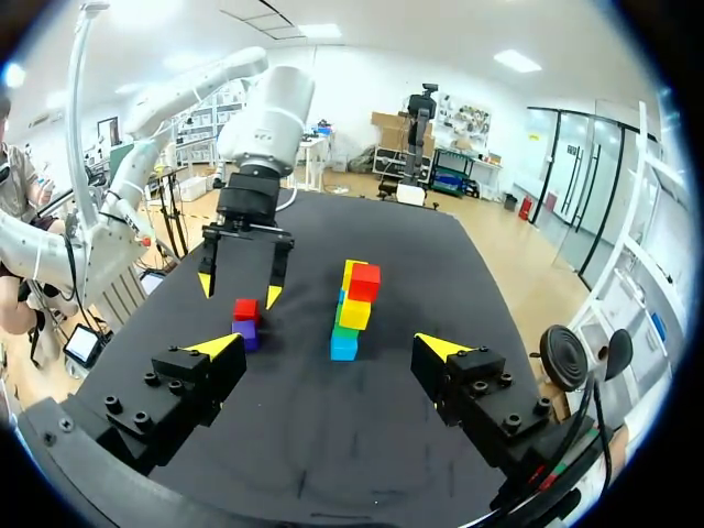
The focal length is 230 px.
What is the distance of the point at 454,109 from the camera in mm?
3351

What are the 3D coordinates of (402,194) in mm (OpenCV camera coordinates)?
(752, -706, 2541)

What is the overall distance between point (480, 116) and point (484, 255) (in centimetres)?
325.6

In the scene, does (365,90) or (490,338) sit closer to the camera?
(490,338)

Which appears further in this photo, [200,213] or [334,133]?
[334,133]

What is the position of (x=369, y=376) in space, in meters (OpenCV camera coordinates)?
(0.041, 0.152, 0.262)

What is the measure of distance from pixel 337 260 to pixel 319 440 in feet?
1.098

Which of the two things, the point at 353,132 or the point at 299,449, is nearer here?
the point at 299,449

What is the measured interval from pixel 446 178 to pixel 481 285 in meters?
3.967

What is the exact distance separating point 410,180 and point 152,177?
2.536m

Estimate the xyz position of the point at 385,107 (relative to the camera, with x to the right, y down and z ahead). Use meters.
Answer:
(0.886, -2.685, 3.529)

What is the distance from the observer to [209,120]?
3.724 metres

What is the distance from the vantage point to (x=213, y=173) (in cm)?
291.2

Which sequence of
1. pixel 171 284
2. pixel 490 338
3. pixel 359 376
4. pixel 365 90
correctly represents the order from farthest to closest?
pixel 365 90 → pixel 171 284 → pixel 490 338 → pixel 359 376

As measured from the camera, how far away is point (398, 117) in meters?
3.361

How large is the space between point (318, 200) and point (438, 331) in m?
0.532

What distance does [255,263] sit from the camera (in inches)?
16.98

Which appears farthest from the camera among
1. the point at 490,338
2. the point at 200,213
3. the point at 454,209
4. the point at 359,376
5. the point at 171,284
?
the point at 454,209

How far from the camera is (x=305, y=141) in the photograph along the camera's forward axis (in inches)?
87.26

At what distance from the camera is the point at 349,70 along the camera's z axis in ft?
10.587

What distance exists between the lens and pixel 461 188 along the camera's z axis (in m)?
3.739

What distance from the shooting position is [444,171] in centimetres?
364.6

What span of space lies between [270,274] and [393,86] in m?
4.389
